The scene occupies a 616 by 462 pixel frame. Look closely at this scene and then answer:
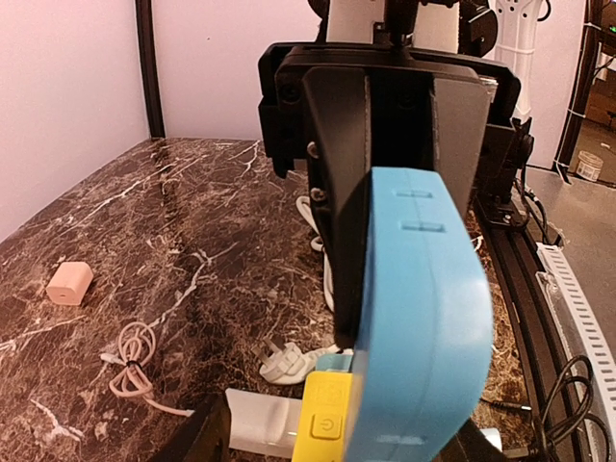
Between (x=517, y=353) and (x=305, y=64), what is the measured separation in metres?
0.30

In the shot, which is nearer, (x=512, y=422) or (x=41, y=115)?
(x=512, y=422)

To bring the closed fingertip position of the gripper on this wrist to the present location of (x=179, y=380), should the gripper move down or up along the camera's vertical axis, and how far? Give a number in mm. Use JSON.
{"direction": "down", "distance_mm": 65}

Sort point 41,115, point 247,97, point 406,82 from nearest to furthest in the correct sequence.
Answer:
point 406,82
point 41,115
point 247,97

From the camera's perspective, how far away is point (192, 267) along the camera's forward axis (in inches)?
13.83

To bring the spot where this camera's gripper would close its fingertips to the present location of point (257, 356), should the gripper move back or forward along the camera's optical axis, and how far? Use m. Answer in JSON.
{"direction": "forward", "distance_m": 0.168}

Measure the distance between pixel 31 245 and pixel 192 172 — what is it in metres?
0.30

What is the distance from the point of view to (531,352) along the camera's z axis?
0.809ft

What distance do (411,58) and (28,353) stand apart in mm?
379

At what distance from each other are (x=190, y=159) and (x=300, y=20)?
37.1 cm

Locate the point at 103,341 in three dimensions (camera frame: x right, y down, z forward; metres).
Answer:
(-0.184, 0.101, 0.260)

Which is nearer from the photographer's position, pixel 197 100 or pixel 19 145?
pixel 19 145

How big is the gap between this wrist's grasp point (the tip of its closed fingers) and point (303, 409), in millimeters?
50

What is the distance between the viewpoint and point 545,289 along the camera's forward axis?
30.9cm

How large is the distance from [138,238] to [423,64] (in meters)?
0.40

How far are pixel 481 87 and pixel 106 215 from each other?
50.1cm

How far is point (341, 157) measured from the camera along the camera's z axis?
3.31 inches

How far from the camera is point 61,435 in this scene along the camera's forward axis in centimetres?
17.7

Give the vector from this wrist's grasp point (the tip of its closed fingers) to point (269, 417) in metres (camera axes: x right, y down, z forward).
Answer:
(-0.017, 0.038, 0.054)

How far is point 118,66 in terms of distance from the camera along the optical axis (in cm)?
62.3

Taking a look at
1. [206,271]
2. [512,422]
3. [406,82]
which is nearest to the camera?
[512,422]

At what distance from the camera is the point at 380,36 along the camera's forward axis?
109 millimetres

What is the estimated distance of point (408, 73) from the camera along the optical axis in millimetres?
93

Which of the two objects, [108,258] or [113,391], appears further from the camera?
[108,258]

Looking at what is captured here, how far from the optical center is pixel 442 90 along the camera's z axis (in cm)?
8.5

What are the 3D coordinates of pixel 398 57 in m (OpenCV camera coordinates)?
(0.034, -0.060, 0.099)

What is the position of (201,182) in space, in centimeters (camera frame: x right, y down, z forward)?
(-16.1, -8.2, 52.2)
